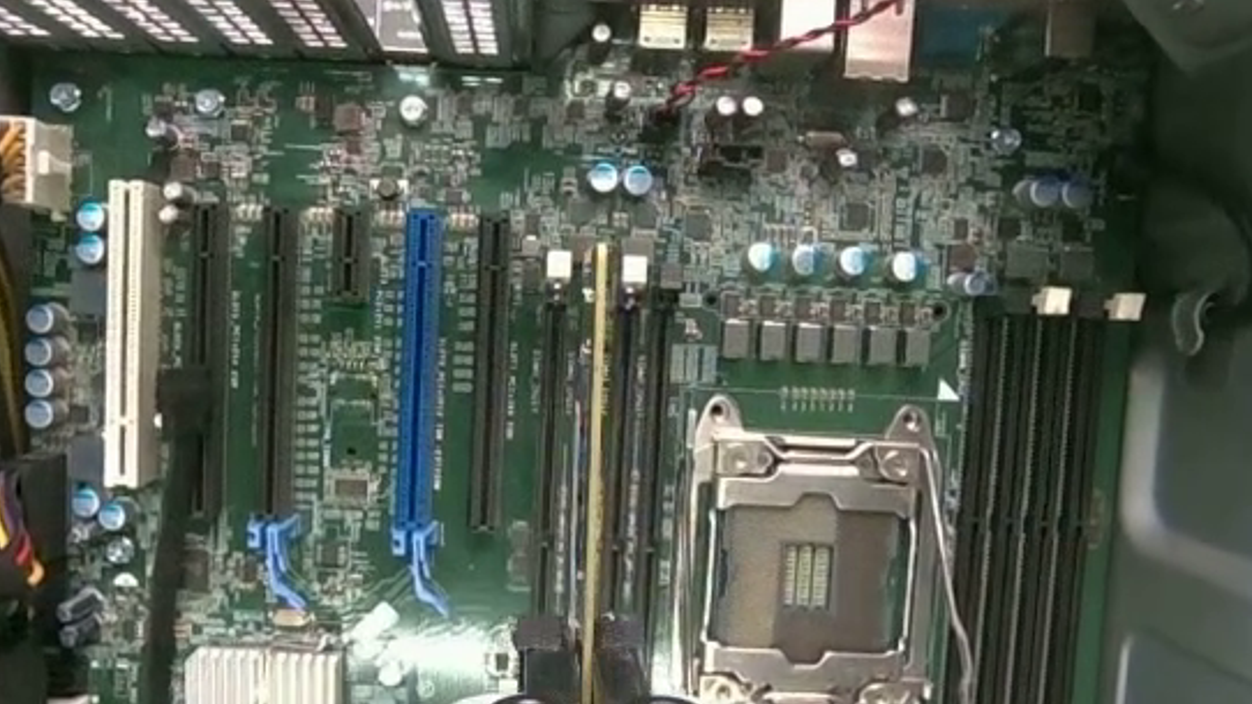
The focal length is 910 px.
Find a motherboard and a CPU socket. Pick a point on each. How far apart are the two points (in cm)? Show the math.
Motherboard: at (717, 370), depth ≈ 26.7 cm
CPU socket: at (805, 555), depth ≈ 26.7 cm
Gap in the image plane ≈ 6.0 cm
Depth gap = 26.7 - 26.7 = 0.0 cm
Straight-line distance = √(gap in the image plane² + depth gap²) = √(6.0² + 0.0²) = 6.0 cm
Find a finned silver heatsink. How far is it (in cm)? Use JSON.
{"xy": [250, 698], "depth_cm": 26.7}
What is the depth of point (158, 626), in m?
0.265
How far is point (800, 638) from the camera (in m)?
0.269
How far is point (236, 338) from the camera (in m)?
0.266
